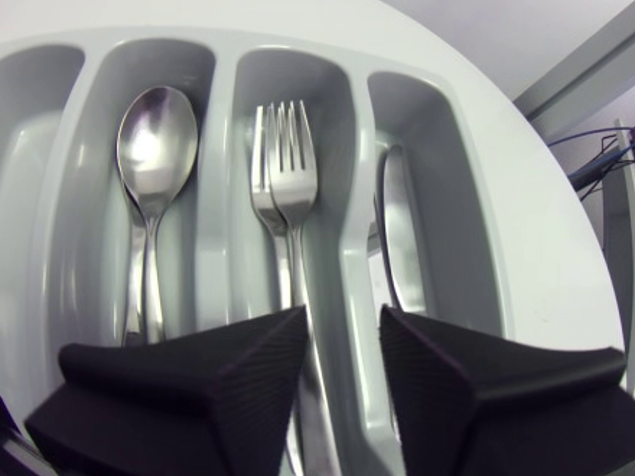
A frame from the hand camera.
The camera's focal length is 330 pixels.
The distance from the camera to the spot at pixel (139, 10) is 0.190 meters.
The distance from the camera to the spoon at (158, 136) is 0.140 meters.
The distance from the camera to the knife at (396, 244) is 0.184 meters.
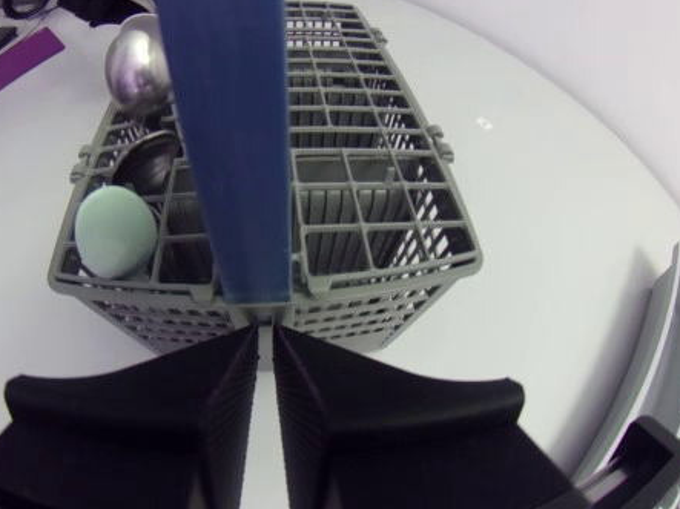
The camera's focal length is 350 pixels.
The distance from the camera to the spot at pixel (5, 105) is 0.298 meters.
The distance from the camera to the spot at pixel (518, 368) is 0.219 meters.
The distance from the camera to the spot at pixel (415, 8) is 0.522 meters.
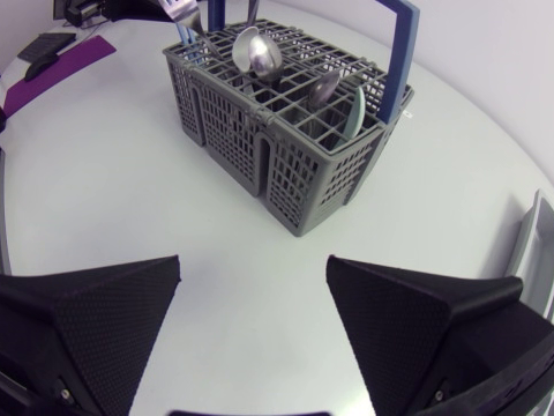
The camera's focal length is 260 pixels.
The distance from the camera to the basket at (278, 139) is 0.177 meters.
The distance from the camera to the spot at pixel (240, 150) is 0.230 meters.
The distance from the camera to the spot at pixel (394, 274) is 0.066 meters.
